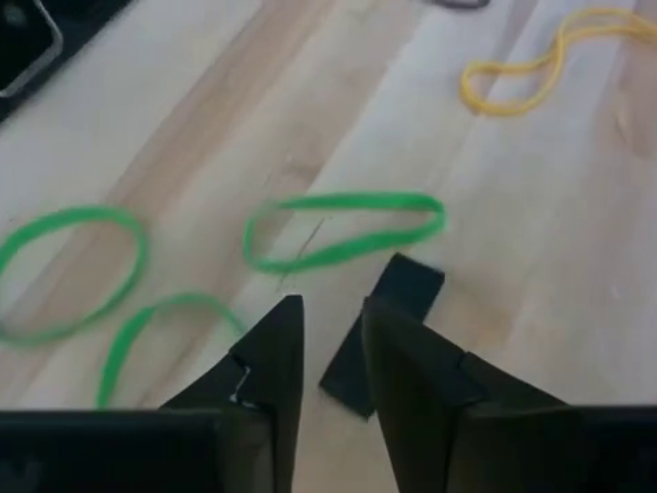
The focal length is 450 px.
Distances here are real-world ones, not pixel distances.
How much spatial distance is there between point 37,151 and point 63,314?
0.080 m

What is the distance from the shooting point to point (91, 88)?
0.202 meters

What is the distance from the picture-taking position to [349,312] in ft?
0.522

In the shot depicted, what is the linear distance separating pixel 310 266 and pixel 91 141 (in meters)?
0.114

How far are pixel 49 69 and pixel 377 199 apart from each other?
165 mm

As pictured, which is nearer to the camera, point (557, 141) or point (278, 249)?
point (278, 249)

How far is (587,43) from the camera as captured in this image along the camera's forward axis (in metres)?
0.221

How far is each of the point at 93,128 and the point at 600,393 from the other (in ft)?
0.728

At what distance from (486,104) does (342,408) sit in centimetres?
14.5

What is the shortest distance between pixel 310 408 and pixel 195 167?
10.7cm

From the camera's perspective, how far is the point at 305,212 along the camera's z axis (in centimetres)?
17.6

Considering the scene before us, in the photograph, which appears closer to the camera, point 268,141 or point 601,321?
point 601,321

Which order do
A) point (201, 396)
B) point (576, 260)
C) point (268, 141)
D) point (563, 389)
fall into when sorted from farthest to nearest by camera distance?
point (268, 141) > point (576, 260) > point (563, 389) > point (201, 396)

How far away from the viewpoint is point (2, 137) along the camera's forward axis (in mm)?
189

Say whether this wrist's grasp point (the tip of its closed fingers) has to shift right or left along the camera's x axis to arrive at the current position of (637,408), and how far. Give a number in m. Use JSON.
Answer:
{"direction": "right", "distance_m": 0.022}

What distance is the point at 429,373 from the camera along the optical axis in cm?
6.9

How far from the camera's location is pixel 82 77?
0.673ft

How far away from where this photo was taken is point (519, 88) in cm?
20.7

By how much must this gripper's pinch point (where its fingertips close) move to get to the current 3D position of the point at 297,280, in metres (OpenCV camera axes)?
(-0.015, -0.006, 0.054)

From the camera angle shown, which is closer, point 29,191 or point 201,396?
point 201,396

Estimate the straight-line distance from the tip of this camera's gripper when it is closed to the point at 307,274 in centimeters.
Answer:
5.7

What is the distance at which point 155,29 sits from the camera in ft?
0.723

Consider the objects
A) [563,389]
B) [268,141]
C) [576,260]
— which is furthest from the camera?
[268,141]

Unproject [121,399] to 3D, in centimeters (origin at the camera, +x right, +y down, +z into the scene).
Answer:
(-6.9, 5.1, 14.4)

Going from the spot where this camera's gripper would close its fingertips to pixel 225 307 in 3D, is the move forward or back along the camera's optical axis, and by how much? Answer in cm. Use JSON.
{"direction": "forward", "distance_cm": 4.9}

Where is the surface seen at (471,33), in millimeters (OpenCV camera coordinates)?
(70, -105, 222)

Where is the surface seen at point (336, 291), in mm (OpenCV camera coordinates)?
(2, 16, 162)
